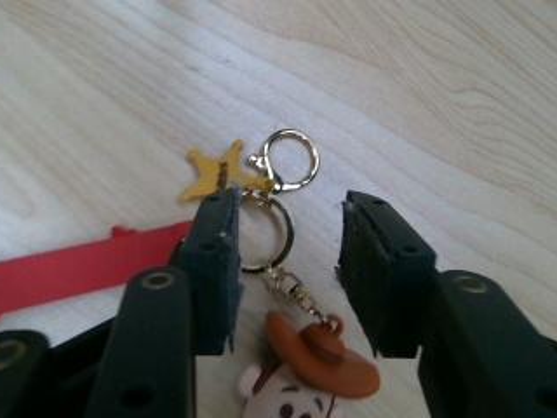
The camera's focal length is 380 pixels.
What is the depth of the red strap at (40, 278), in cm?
11.9
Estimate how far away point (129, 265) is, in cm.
12.7
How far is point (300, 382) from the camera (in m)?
0.116
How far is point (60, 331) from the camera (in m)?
0.125
